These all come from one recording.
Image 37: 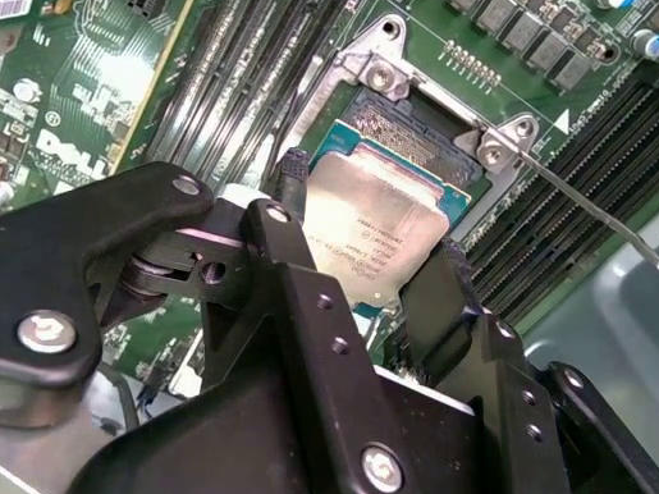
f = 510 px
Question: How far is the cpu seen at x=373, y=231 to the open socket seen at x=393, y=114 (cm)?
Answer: The distance is about 4.7 centimeters.

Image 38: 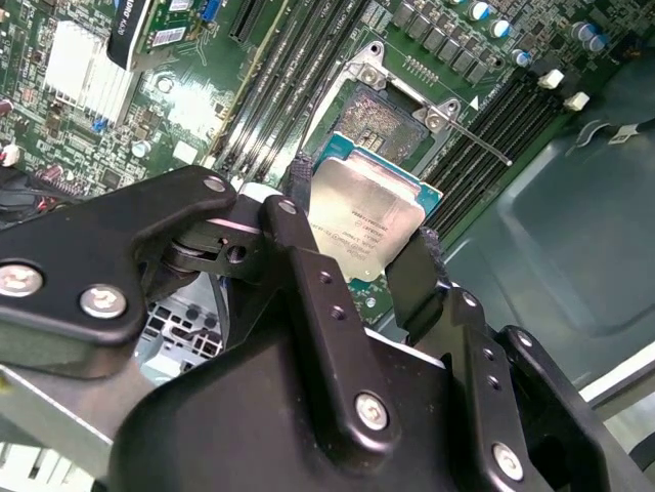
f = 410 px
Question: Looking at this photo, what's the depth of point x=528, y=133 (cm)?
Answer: It's about 24.1 centimeters away.

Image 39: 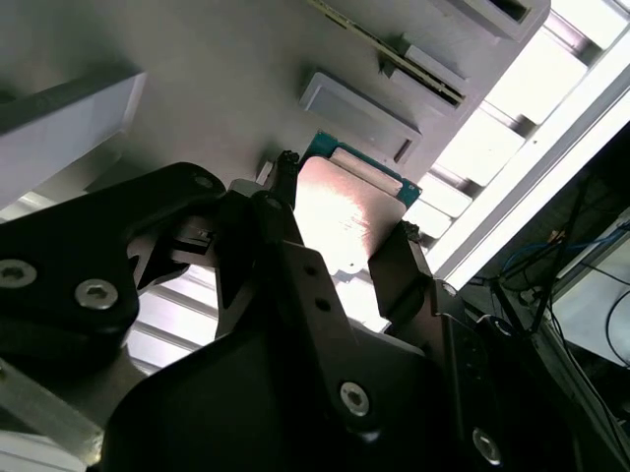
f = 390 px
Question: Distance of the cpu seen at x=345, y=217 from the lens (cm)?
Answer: It's 15.0 centimeters away.

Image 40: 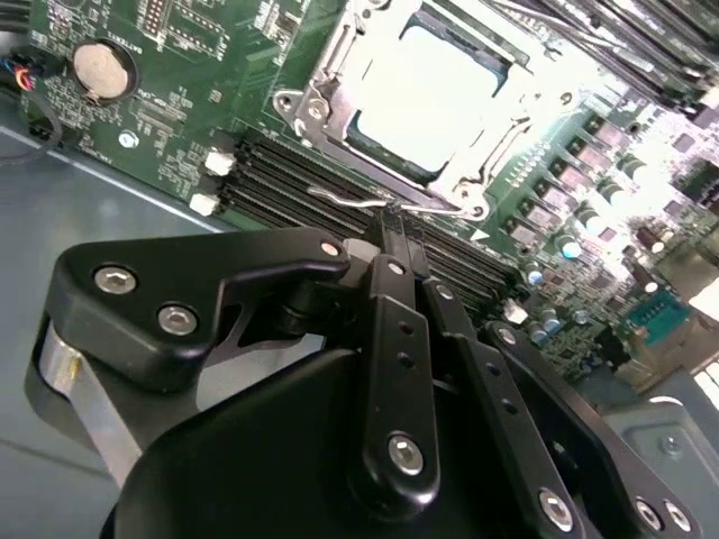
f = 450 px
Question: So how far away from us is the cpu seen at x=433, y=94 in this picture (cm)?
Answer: 16.5 centimeters from the camera.

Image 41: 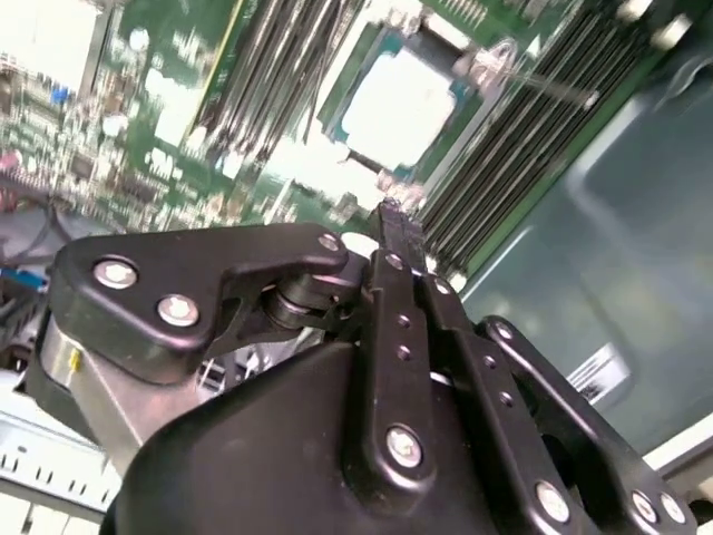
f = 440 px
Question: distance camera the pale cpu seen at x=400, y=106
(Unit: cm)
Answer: 20.8 centimeters, roughly.

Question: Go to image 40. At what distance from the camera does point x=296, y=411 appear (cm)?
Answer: The depth is 7.0 centimeters.

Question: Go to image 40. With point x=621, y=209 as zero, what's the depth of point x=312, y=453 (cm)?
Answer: Around -12.9 centimeters, I think.

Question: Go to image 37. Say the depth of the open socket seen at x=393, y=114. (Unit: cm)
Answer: Close to 16.9 centimeters.

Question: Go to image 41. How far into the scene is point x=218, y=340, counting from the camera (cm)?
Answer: Its depth is about 9.5 centimeters.

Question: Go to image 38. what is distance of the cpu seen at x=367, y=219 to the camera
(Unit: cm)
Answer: I'd say 14.5 centimeters.

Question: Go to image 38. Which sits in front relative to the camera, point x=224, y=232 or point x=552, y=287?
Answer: The closer one is point x=224, y=232.

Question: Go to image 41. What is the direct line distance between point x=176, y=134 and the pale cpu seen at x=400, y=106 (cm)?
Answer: Just about 11.5 centimeters.

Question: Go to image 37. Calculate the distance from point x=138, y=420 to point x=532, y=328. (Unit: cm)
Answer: About 17.0 centimeters apart.

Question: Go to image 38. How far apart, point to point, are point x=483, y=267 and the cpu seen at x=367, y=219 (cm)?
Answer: Looks like 13.3 centimeters.

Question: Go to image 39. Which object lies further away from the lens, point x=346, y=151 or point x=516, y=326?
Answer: Looks like point x=516, y=326.

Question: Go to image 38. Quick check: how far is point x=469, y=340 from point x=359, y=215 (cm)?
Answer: It's about 6.3 centimeters.

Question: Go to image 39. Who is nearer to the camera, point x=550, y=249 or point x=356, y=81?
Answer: Going with point x=356, y=81.

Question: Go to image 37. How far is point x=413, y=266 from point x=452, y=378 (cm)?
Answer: The distance is about 4.4 centimeters.

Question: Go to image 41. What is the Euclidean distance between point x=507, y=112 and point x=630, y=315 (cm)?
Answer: Around 11.2 centimeters.

